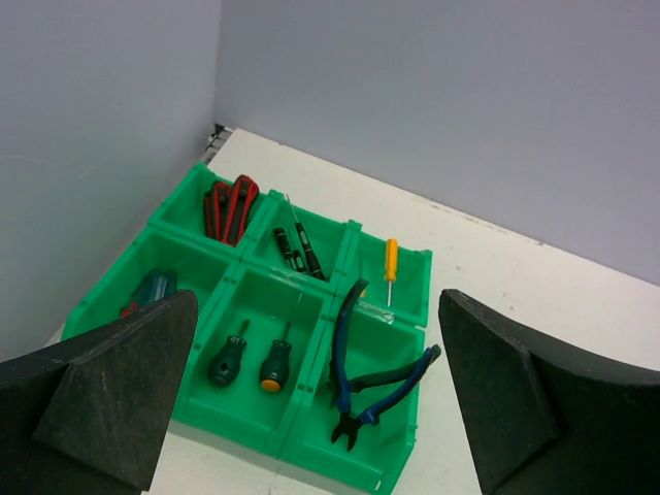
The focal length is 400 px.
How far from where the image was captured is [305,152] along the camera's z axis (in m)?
0.781

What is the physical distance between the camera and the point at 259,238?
50.3cm

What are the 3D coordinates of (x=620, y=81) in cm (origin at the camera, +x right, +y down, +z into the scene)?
(42.4, -25.2, 58.8)

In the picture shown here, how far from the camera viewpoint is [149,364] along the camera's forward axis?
111 millimetres

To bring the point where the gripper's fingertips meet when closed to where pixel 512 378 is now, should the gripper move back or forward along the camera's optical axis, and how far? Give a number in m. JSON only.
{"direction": "back", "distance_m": 0.059}

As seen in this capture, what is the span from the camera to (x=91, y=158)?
0.436 m

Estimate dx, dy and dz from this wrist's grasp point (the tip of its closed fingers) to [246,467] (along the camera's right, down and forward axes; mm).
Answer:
(-83, 205, 262)

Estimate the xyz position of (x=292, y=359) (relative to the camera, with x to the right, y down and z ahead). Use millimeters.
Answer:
(-50, 131, 493)

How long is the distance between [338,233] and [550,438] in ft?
1.814

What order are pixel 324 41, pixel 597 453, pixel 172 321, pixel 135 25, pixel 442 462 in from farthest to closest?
pixel 324 41 → pixel 442 462 → pixel 135 25 → pixel 172 321 → pixel 597 453

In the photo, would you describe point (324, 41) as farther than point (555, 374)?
Yes

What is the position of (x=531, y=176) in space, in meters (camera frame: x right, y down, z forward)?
(0.358, -0.136, 0.720)

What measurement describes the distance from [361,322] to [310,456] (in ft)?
0.522

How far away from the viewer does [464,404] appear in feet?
0.403

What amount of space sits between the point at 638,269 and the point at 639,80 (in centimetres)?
40.6

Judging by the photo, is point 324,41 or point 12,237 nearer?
point 12,237

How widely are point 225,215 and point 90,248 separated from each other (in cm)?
17.0

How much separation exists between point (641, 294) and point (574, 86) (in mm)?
455

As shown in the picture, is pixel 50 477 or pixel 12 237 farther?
pixel 12 237

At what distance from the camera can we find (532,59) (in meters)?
0.591

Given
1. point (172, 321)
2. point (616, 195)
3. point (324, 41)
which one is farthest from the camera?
point (616, 195)

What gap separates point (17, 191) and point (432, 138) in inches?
23.49

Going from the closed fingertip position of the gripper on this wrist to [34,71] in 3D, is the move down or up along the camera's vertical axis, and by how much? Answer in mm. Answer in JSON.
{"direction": "up", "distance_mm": 164}

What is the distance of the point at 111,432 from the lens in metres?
0.093

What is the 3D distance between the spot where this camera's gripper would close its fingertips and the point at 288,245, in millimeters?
451

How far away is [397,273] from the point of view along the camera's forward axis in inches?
24.67

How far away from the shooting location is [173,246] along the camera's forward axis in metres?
0.476
